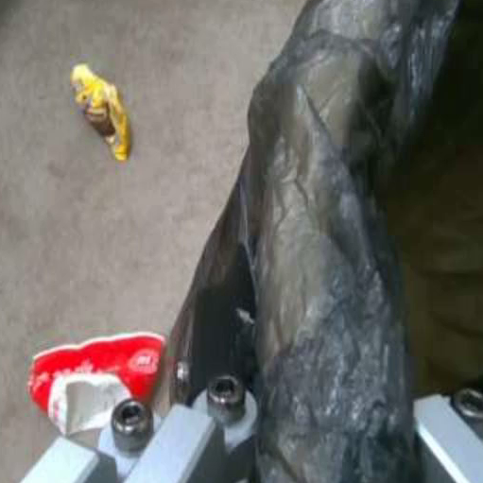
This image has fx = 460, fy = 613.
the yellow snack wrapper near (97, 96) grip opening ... 6.1 cm
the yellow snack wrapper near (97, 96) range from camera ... 76.3 cm
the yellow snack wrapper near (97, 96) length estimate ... 16.4 cm
